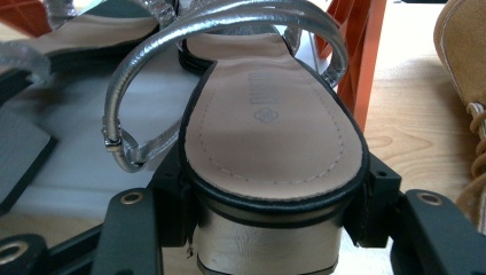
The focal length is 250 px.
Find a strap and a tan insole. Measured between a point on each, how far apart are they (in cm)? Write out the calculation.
Strap: pixel (225, 14), depth ≈ 6.9 cm
Tan insole: pixel (274, 146), depth ≈ 6.1 cm
Offset in the image plane ≈ 3.8 cm
Depth offset = 6.9 − 6.1 = 0.8 cm
Straight-line distance = √(offset in the image plane² + depth offset²) = √(3.8² + 0.8²) = 3.9 cm
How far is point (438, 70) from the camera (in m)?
0.213
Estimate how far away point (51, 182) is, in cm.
13.0
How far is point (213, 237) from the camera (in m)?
0.063
